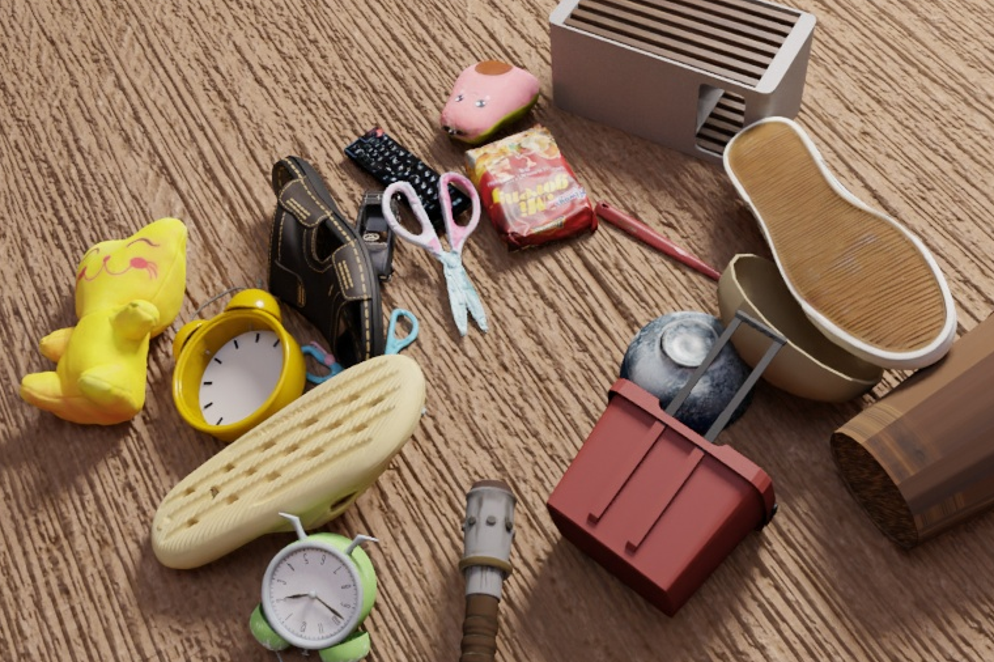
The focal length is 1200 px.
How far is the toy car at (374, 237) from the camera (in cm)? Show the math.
Opposite edges: (364, 194), (390, 277)
True size parallel to the image plane ≈ 8.2 cm
Apparent size = √((390 − 364)² + (277 − 194)²) = 87 px
Depth = focal length × true size ÷ apparent size = 1200 × 8.2 ÷ 87 = 113.1 cm
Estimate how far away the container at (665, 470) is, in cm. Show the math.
Opposite edges: (780, 336), (606, 570)
True size parallel to the image plane ≈ 22.3 cm
Apparent size = √((780 − 606)² + (570 − 336)²) = 292 px
Depth = focal length × true size ÷ apparent size = 1200 × 22.3 ÷ 292 = 91.6 cm
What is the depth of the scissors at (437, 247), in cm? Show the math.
Opposite edges: (439, 180), (467, 334)
True size parallel to the image plane ≈ 14.4 cm
Apparent size = √((467 − 439)² + (334 − 180)²) = 157 px
Depth = focal length × true size ÷ apparent size = 1200 × 14.4 ÷ 157 = 110.1 cm
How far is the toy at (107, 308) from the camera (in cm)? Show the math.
Opposite edges: (164, 218), (71, 422)
True size parallel to the image plane ≈ 20.0 cm
Apparent size = √((164 − 71)² + (422 − 218)²) = 224 px
Depth = focal length × true size ÷ apparent size = 1200 × 20.0 ÷ 224 = 107.1 cm
